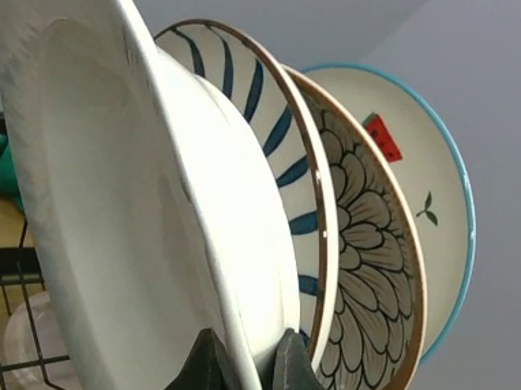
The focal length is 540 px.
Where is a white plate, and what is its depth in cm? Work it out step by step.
Location: (430, 172)
Endpoints: (362, 66), (460, 304)
Span in pixels = sqrt((460 - 362)^2 + (304 - 66)^2) = 257 px
Real span ≈ 14.5 cm
Depth = focal length * real span / span in pixels = 540 * 14.5 / 257 = 30.5 cm
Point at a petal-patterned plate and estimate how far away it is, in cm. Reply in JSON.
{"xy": [378, 325], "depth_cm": 27.9}
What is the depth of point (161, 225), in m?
0.207
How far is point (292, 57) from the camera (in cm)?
59.6
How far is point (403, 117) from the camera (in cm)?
29.8
